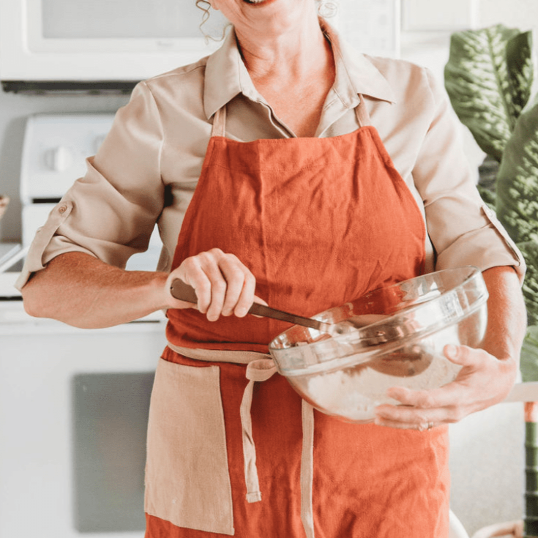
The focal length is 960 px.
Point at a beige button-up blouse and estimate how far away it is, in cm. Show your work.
Pixel: (182, 137)
Opposite edges: (76, 181), (460, 148)
Apparent span = sqrt((460 - 76)^2 + (181 - 148)^2) = 385 px
Actual span ≈ 48.2 cm
Distance = focal length * actual span / apparent span = 960 * 48.2 / 385 = 120.2 cm
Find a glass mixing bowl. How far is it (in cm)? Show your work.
Pixel: (385, 342)
Opposite edges: (293, 385), (486, 296)
Apparent span = sqrt((486 - 293)^2 + (385 - 296)^2) = 213 px
Actual span ≈ 22.4 cm
Distance = focal length * actual span / apparent span = 960 * 22.4 / 213 = 101.0 cm
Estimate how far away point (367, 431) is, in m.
1.14
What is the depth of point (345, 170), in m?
1.17
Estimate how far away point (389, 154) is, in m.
1.19
